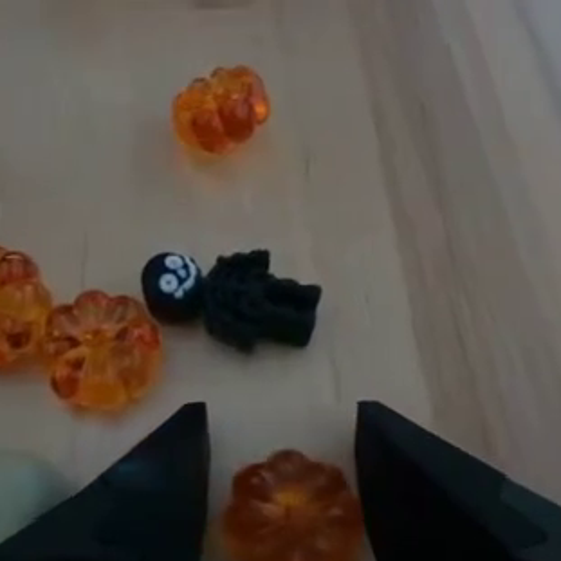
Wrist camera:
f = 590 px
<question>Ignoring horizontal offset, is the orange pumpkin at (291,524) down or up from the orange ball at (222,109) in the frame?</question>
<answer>Down</answer>
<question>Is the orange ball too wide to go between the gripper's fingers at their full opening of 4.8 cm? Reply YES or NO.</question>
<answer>NO</answer>
